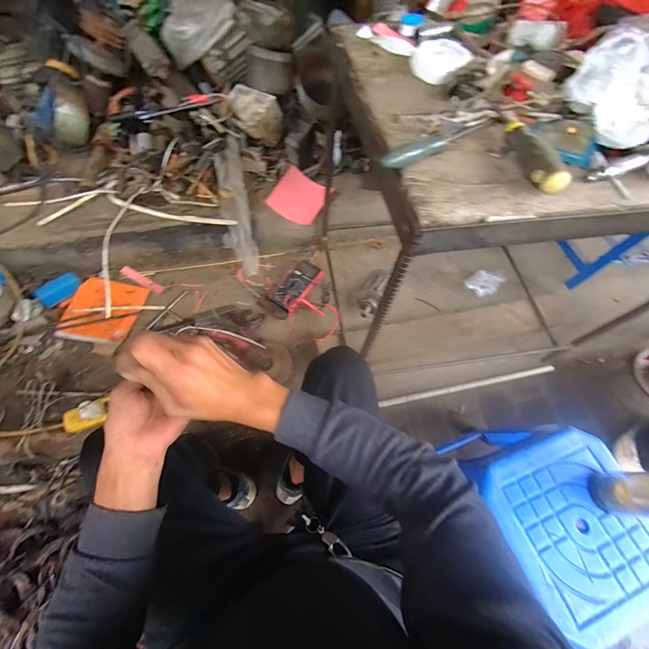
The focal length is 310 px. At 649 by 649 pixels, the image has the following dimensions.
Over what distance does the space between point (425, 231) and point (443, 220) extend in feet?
0.083

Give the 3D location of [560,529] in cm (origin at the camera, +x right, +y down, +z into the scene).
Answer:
(39.2, 34.2, 51.0)

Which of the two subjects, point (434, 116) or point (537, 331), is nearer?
point (434, 116)

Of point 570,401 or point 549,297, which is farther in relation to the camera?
point 570,401

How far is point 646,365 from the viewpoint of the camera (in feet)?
3.897

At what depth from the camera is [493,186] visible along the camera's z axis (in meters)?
0.355

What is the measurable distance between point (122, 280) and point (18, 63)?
0.794 m

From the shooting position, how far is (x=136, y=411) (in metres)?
0.359

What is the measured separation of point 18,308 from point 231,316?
64.5 centimetres

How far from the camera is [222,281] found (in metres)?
1.046

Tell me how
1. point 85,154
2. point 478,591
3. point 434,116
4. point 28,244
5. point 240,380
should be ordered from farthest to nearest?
point 85,154 → point 28,244 → point 434,116 → point 240,380 → point 478,591

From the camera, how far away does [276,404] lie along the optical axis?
0.342 m

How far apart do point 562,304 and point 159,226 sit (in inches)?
50.38

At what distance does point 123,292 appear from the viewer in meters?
1.000

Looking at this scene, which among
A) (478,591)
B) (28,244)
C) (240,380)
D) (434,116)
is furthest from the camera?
(28,244)

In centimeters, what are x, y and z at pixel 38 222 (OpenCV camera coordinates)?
(-84.9, -30.2, 90.9)

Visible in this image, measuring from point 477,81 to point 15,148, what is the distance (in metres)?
1.299

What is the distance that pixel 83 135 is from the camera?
1.019 m

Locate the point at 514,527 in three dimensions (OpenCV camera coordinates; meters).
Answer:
(0.316, 0.337, 0.508)

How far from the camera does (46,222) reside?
913 millimetres

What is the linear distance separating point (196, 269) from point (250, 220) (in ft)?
0.949

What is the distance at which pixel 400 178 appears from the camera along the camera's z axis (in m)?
0.364
